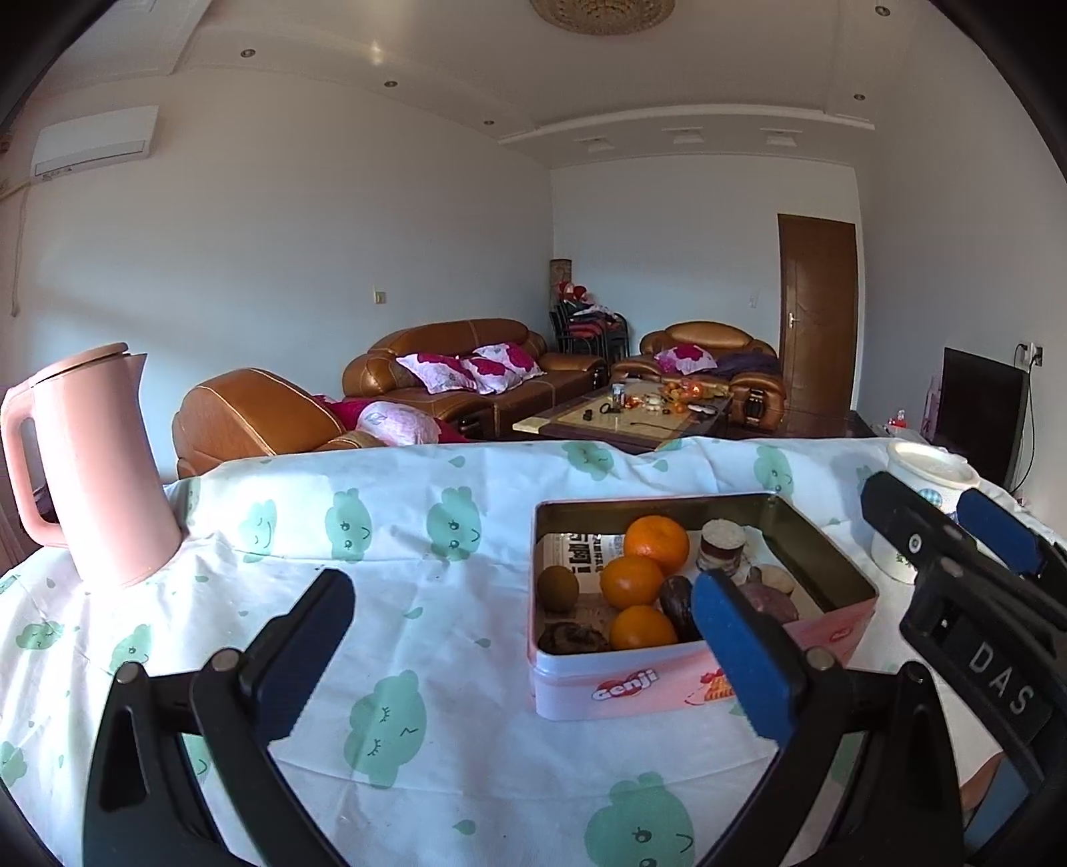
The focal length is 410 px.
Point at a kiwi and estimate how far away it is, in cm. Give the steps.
Position in the image: (559, 589)
Endpoints: (535, 589), (579, 589)
Apparent size = 579 − 535 = 44 px
Physical size ≈ 2.7 cm
Distance from the camera = focal length × physical size / apparent size = 410 × 2.7 / 44 = 25.2 cm
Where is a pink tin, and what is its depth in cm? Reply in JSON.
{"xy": [674, 687], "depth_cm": 15.9}
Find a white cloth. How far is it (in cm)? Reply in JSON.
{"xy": [401, 601], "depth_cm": 25.8}
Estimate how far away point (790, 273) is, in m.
3.199
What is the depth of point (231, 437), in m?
1.049
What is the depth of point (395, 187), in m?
2.498
